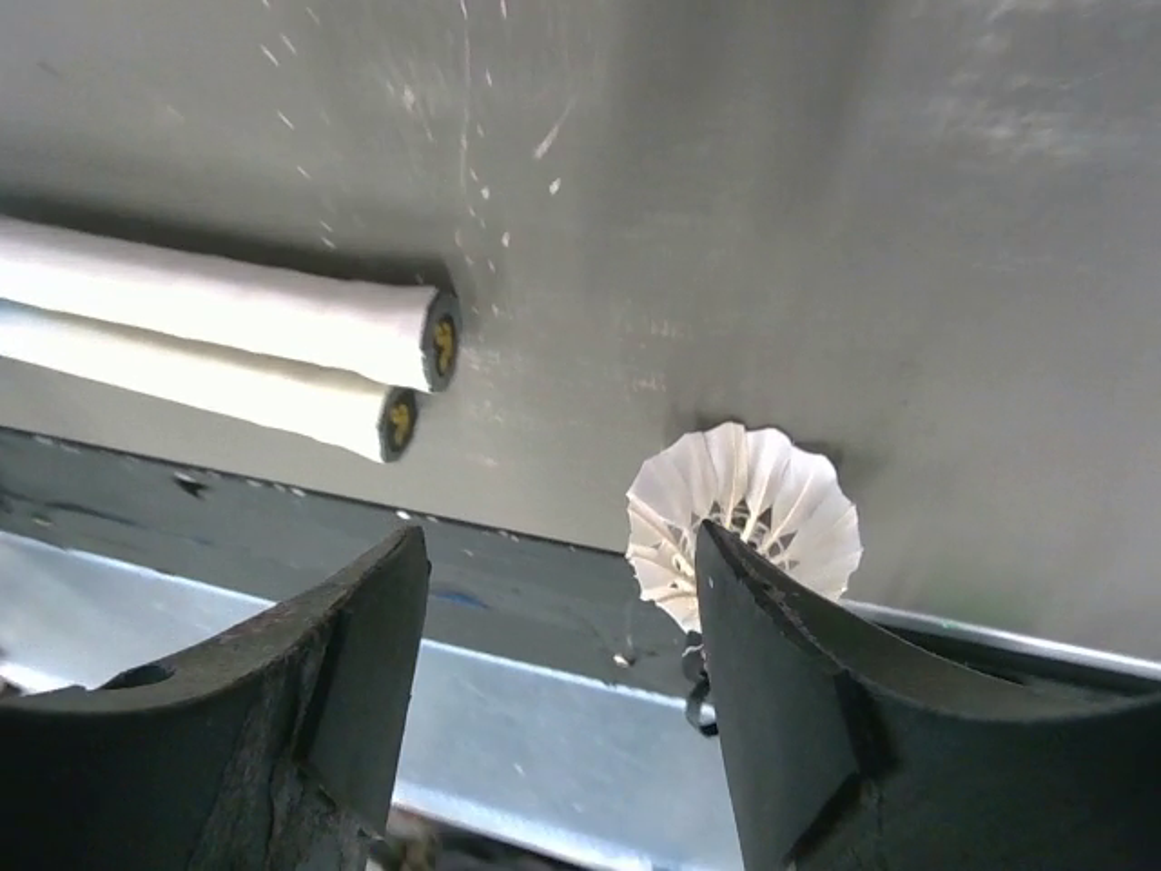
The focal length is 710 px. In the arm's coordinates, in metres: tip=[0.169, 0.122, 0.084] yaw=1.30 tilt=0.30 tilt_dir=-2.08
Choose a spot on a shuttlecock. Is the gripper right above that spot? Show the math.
Shuttlecock: at (771, 490)
Where the gripper would land: (641, 330)
Error right in the picture ≈ 0.045 m
Error up in the picture ≈ -0.033 m
Picture right, in the arm's axes = (cos(yaw), sin(yaw)) = (cos(1.30), sin(1.30)) = (0.267, 0.964)
Picture up, in the arm's axes = (-sin(yaw), cos(yaw)) = (-0.964, 0.267)
Move = error right * picture right + error up * picture up = 0.045 * (0.267, 0.964) + (-0.033) * (-0.964, 0.267) = (0.044, 0.035) m
Goal = tip + move = (0.169, 0.122) + (0.044, 0.035) = (0.213, 0.157) m
Distance to move = sqrt(0.044^2 + 0.035^2) = 0.056 m
Lined up (within 0.02 m)? 0.056 >= 0.02, so no
